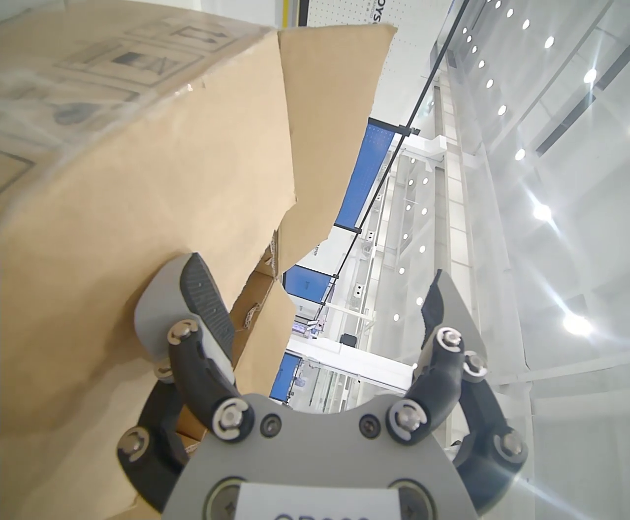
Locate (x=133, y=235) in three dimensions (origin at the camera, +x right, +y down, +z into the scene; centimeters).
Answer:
(-6.4, -0.8, 7.7)

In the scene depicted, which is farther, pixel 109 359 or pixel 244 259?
pixel 244 259

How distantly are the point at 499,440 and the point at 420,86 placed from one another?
2.283 metres

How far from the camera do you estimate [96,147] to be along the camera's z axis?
2.21 inches

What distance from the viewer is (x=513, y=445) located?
0.061 metres

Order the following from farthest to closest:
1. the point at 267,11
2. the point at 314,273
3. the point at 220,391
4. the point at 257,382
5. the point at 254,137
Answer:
the point at 314,273 > the point at 267,11 > the point at 257,382 > the point at 254,137 > the point at 220,391

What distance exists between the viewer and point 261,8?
126.8 centimetres

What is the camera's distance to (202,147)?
0.096 metres

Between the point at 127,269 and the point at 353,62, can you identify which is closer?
the point at 127,269

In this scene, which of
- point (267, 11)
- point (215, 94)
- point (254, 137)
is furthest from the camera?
point (267, 11)

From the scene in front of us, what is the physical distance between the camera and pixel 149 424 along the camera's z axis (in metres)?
0.070

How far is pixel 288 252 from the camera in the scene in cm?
34.3

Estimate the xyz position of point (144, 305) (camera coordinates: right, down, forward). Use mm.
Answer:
(-62, 16, 79)

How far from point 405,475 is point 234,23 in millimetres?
199

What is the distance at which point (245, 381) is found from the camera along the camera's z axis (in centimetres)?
32.7

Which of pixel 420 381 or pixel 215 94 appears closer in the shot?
pixel 420 381

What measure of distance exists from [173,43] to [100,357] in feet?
0.415

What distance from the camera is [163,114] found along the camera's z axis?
73 millimetres

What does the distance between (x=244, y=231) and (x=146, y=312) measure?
89mm

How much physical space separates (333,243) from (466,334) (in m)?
3.492

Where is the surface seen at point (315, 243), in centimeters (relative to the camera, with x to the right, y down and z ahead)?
(-1.0, -2.8, 39.9)

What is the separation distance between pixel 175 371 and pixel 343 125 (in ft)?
0.772

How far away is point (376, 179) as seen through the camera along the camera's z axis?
2566 millimetres
